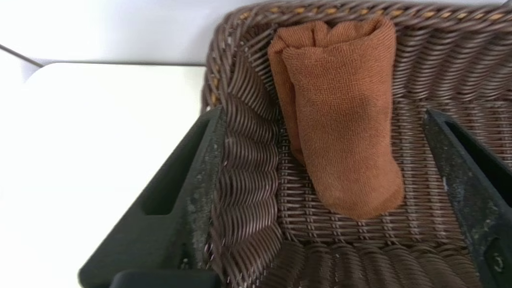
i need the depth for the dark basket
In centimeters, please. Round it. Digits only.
23
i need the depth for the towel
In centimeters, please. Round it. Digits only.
16
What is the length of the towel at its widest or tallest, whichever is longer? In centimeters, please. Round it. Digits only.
13
